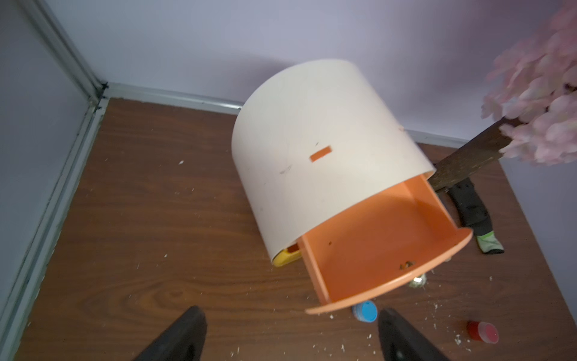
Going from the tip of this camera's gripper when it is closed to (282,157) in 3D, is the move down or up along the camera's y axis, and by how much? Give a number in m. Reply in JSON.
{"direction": "up", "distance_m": 0.090}

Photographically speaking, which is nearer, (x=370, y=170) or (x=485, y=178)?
(x=370, y=170)

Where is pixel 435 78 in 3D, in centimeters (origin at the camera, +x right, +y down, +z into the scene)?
(32.6, -24.6, 44.9)

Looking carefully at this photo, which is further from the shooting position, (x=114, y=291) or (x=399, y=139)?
(x=114, y=291)

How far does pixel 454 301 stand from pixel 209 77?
28.11 inches

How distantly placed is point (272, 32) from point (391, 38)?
22.2 centimetres

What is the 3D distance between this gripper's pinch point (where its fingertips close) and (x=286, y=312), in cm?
30.1

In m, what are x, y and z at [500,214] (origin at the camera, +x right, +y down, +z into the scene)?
(0.615, 0.048, 0.585)

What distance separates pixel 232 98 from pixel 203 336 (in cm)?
50.3

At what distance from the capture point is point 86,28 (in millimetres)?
361

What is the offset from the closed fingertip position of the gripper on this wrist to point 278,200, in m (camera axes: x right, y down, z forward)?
(-0.011, -0.046, 0.128)

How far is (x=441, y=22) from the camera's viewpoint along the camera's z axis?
35.5 cm

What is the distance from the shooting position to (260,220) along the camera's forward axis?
254 mm

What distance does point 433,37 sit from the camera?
0.377 metres

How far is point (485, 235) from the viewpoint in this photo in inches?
20.50

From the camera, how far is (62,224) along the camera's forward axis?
33.7 cm

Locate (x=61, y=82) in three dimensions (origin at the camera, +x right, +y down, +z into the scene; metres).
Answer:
(-0.426, -0.202, 0.380)

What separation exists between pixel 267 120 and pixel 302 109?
4.2cm

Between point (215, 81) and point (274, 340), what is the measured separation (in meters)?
0.501

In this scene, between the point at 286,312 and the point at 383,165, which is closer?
the point at 383,165

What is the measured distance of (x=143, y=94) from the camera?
0.462m

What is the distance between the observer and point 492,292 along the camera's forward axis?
1.577 feet

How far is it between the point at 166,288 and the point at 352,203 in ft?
1.077

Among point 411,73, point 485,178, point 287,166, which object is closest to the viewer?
point 287,166

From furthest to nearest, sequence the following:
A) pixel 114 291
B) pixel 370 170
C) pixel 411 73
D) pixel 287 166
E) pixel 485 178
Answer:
pixel 485 178 → pixel 411 73 → pixel 114 291 → pixel 287 166 → pixel 370 170

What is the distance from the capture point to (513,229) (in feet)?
1.886

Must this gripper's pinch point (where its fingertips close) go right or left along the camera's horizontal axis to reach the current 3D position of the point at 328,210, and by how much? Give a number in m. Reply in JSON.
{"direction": "right", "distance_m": 0.037}
